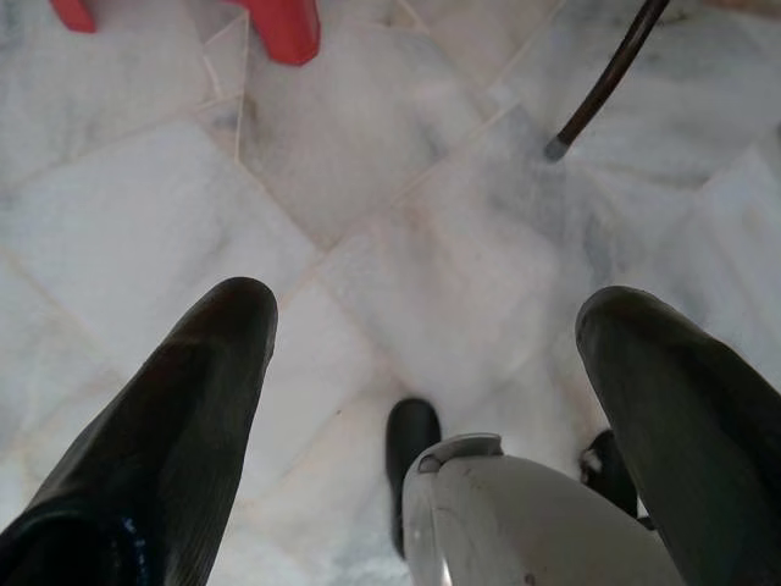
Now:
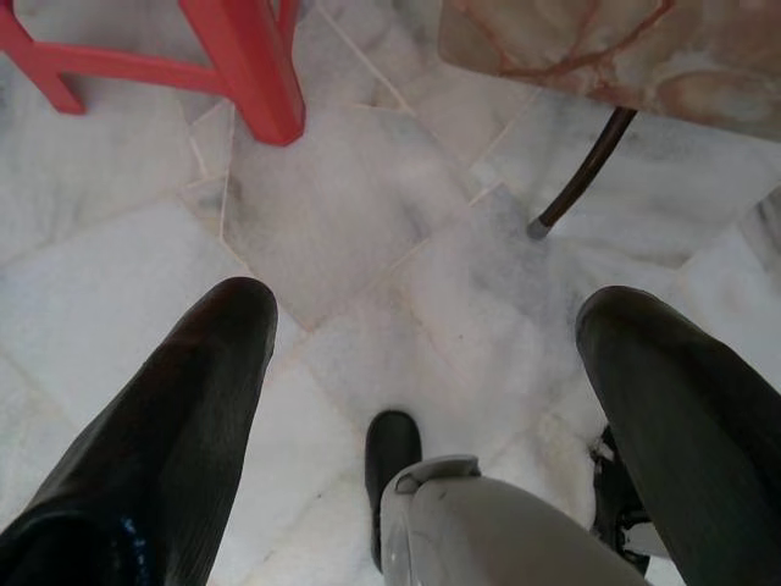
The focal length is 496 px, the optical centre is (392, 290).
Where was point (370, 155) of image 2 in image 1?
[386, 75]
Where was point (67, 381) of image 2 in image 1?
[86, 300]
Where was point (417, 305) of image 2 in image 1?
[435, 225]
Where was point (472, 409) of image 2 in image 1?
[490, 328]
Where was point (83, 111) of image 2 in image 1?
[94, 29]
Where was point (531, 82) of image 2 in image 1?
out of view
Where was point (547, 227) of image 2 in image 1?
[565, 146]
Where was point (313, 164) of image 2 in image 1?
[328, 83]
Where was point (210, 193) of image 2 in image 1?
[225, 113]
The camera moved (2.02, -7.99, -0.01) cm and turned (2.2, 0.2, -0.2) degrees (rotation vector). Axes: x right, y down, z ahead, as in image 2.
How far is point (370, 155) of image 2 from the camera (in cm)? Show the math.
Match in image 1: (386, 75)
Lens distortion: small
Corrected for the turn = (386, 75) rotated by (-2.2, -0.2, 0.2) degrees = (385, 97)
Shift in y = 97 − 155 = -58 px
Pixels from centre = 97 − 290 = -193 px
Depth = (focal length × move down − pixels from centre × move ahead) / shift = (496 × (-7.99) − (-193) × (-0.01)) / (-58) = (-3963.04 − 1.93) / (-58) = -3964.97 / (-58) = 68.4 cm
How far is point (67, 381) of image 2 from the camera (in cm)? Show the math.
Match in image 1: (86, 300)
Lens distortion: small
Corrected for the turn = (86, 300) rotated by (-2.2, -0.2, 0.2) degrees = (83, 318)
Shift in y = 318 − 381 = -63 px
Pixels from centre = 318 − 290 = 28 px
Depth = (focal length × move down − pixels from centre × move ahead) / shift = (496 × (-7.99) − 28 × (-0.01)) / (-63) = (-3963.04 − (-0.28)) / (-63) = -3962.76 / (-63) = 62.9 cm
